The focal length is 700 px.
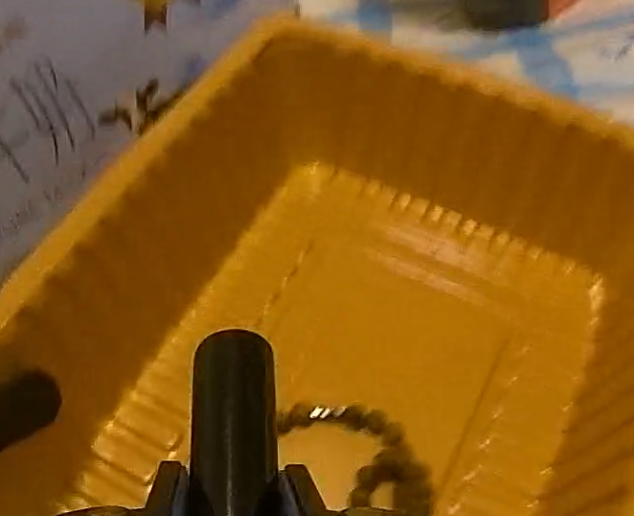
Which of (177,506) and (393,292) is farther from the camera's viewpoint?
(393,292)

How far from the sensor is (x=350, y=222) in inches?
13.16

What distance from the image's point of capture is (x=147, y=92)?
0.36 metres

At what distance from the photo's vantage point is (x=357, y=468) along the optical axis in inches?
9.88

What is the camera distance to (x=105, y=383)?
272 millimetres

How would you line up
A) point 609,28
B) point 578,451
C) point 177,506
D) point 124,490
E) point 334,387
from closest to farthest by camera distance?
point 177,506 → point 578,451 → point 124,490 → point 334,387 → point 609,28

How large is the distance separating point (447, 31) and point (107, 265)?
38.0cm

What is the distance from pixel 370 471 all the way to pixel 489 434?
48 mm

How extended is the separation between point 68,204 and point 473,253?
203mm

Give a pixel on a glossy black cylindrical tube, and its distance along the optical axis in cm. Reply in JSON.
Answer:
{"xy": [231, 499], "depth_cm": 12.2}

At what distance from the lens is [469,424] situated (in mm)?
264

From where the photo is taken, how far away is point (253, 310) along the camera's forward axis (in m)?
0.31

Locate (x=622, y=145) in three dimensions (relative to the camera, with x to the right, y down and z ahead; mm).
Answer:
(126, -47, 273)

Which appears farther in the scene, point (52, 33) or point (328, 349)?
point (52, 33)

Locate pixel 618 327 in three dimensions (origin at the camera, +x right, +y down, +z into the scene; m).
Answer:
(0.119, 0.025, 0.263)

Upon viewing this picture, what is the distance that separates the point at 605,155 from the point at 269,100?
0.15 meters

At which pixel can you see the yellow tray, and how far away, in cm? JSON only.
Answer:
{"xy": [425, 260], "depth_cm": 31.8}

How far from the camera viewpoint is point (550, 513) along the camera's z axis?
220mm

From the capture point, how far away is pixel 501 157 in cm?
30.0
